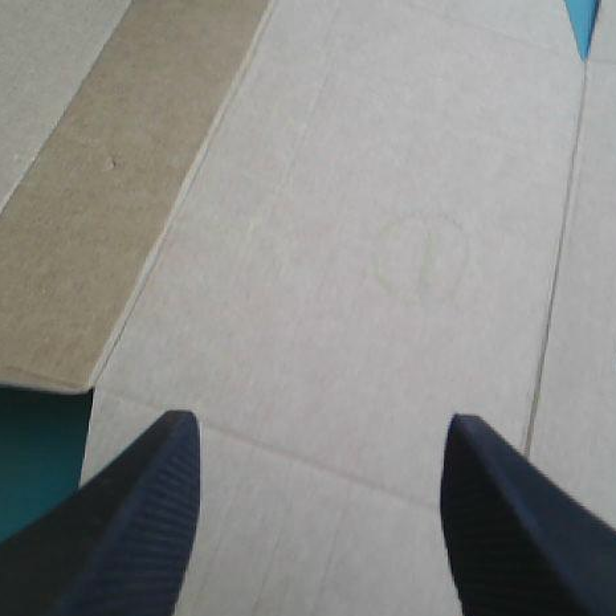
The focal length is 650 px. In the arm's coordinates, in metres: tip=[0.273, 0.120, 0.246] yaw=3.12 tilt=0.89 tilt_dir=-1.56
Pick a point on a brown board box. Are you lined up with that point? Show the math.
Brown board box: at (31, 317)
Going straight down, the gripper lands at: (323, 572)
Offset right in the image: about -0.138 m
Offset up in the image: about 0.108 m
Image right, in the arm's axes = (cos(yaw), sin(yaw)) = (cos(3.12), sin(3.12)) = (-1.000, 0.022)
Image up, in the arm's axes = (-sin(yaw), cos(yaw)) = (-0.022, -1.000)
Move = offset right * image right + offset up * image up = -0.138 * (-1.000, 0.022) + 0.108 * (-0.022, -1.000) = (0.136, -0.111) m
Goal = tip + move = (0.273, 0.120) + (0.136, -0.111) = (0.409, 0.009) m
Length of the move = sqrt(0.136^2 + (-0.111)^2) = 0.176 m
Lined up (within 0.02 m)? 0.176 >= 0.02, so no
